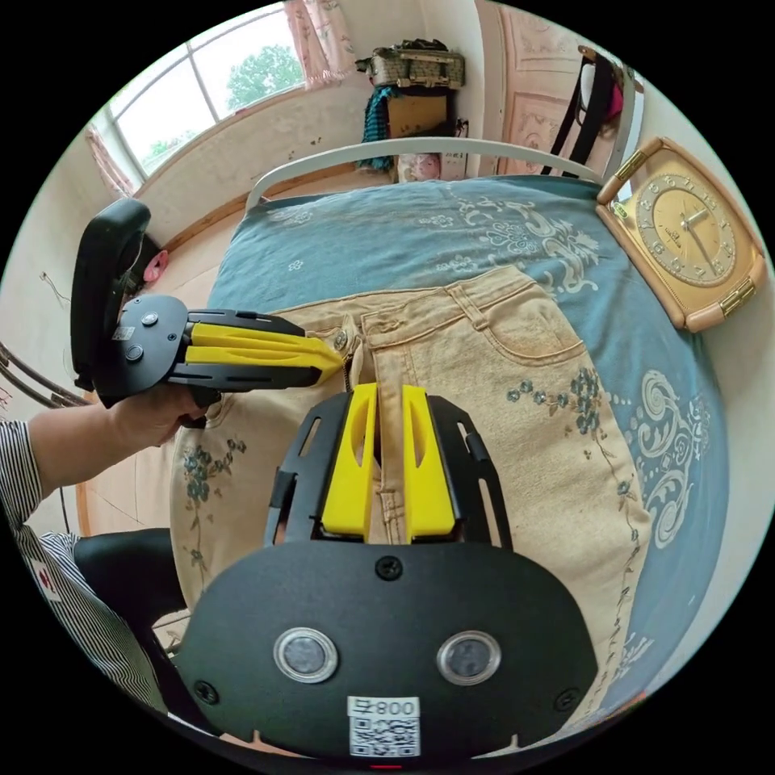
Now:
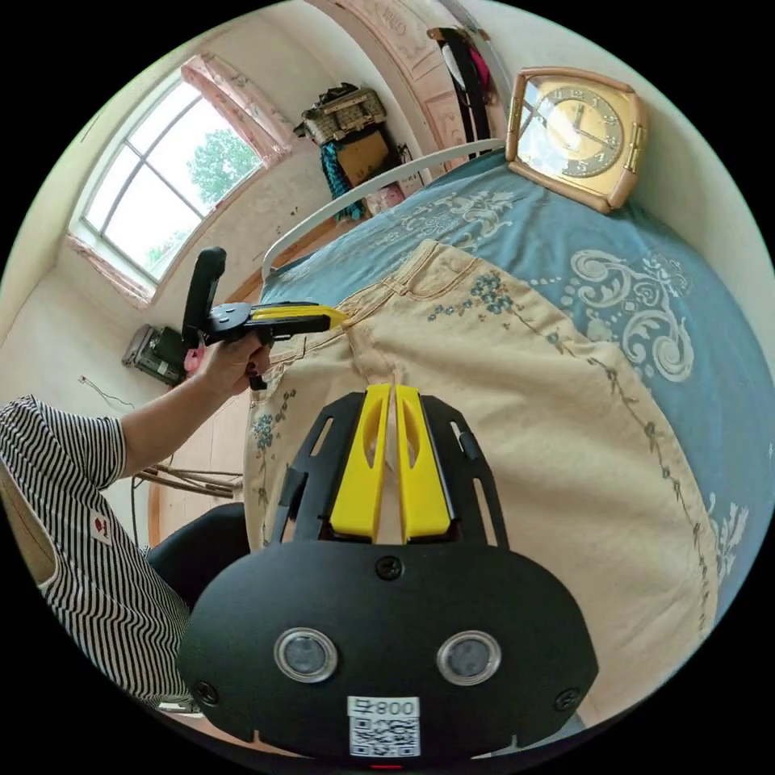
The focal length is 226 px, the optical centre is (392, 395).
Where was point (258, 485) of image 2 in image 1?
[190, 546]
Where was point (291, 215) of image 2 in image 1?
[310, 143]
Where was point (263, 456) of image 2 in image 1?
[196, 510]
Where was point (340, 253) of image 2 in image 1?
[362, 210]
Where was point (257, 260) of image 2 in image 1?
[253, 180]
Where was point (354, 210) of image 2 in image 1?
[379, 161]
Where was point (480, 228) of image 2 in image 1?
[563, 274]
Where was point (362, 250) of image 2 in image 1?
[395, 221]
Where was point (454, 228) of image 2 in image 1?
[532, 254]
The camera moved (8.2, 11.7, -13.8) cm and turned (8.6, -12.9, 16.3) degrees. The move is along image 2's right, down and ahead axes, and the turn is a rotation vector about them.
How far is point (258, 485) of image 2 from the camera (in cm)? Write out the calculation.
Same point in image 1: (190, 546)
Lens distortion: too large to triangulate
Depth by eye: about 32.2 cm
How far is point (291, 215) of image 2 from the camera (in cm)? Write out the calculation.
Same point in image 1: (310, 143)
Lens distortion: too large to triangulate
Depth by eye: about 206.3 cm
